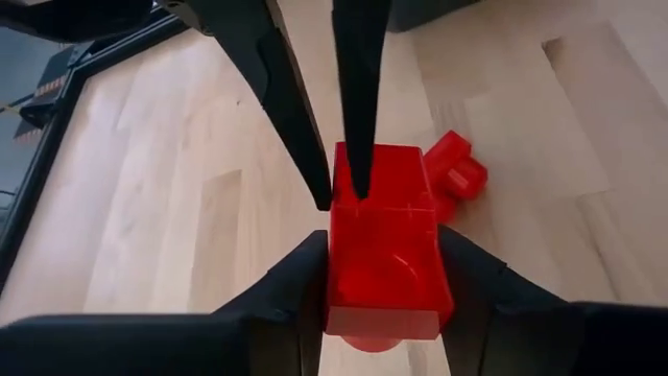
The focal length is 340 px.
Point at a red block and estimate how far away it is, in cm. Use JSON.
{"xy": [388, 291], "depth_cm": 8.2}
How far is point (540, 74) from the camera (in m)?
0.256
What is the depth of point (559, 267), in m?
0.199
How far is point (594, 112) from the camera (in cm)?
22.9
